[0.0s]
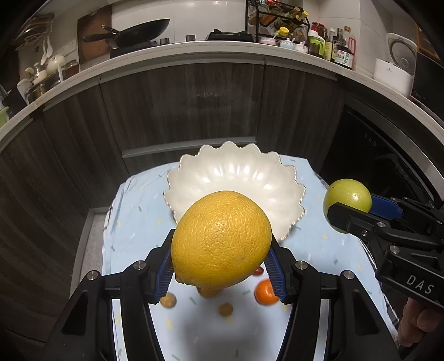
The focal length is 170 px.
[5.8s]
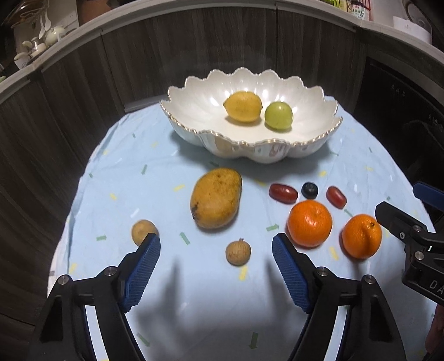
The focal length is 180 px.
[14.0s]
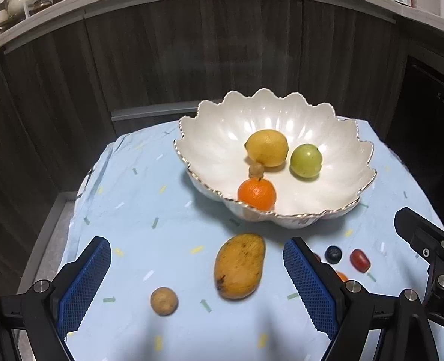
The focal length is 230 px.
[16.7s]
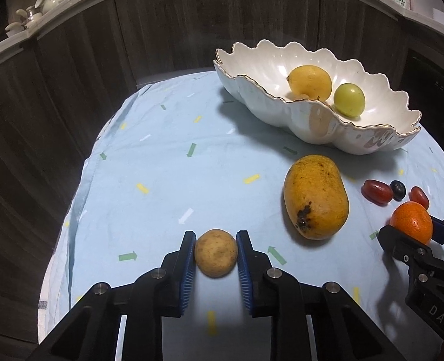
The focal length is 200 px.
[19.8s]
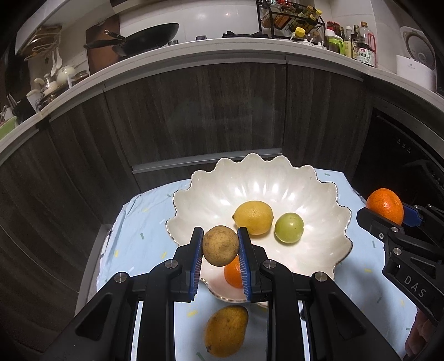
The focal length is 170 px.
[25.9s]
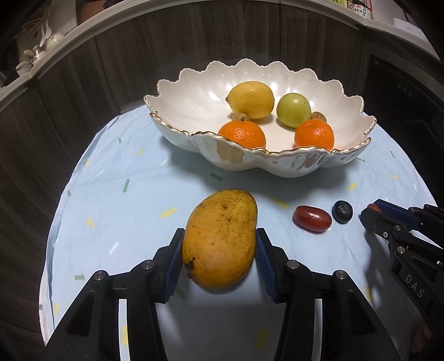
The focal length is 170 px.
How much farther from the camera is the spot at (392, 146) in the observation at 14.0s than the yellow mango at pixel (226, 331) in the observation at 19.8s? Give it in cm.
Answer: 54.7
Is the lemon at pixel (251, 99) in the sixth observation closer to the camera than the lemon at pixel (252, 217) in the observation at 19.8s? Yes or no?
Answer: yes
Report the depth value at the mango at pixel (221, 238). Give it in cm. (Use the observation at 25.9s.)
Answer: 9.4
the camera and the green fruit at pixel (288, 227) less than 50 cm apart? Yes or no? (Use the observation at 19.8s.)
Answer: yes
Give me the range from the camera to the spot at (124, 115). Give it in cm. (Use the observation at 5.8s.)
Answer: 61.8
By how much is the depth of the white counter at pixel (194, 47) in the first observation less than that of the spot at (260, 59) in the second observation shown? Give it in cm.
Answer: 13.3
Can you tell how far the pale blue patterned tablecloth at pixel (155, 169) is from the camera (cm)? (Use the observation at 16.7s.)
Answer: 17.3
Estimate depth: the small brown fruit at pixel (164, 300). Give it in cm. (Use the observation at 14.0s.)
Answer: 19.0
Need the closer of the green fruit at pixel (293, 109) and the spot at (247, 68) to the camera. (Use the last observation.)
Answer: green fruit at pixel (293, 109)
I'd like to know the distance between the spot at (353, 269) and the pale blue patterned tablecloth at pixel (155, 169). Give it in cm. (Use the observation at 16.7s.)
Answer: 18.5
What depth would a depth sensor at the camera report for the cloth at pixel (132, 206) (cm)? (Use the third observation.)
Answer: 29.8
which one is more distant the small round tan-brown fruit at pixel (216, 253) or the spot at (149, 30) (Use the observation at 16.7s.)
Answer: spot at (149, 30)
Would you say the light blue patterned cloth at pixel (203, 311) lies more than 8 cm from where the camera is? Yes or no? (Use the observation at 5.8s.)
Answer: yes
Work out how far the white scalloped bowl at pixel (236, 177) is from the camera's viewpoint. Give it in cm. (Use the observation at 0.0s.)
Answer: 43.2
